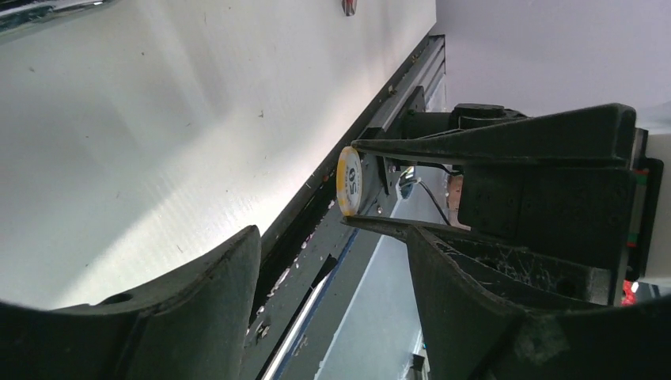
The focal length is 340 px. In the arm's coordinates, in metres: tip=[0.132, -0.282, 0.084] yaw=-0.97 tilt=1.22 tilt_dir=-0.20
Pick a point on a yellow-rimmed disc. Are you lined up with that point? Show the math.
Yellow-rimmed disc: at (348, 173)
Spot straight below the gripper: (204, 213)
Offset right in the picture ≈ 0.040 m
Offset up in the picture ≈ 0.020 m
Picture right, in the arm's axes = (cos(yaw), sin(yaw)) = (cos(-0.97), sin(-0.97)) = (0.565, -0.825)
Picture up, in the arm's axes = (-sin(yaw), cos(yaw)) = (0.825, 0.565)
Move = offset right × picture right + offset up × picture up = 0.040 × (0.565, -0.825) + 0.020 × (0.825, 0.565) = (0.039, -0.022) m
Goal = tip + move = (0.132, -0.282) + (0.039, -0.022) = (0.171, -0.304) m
Length of the move = √(0.039² + (-0.022)²) = 0.045 m
Lined up (within 0.02 m)? 0.045 ≥ 0.02, so no
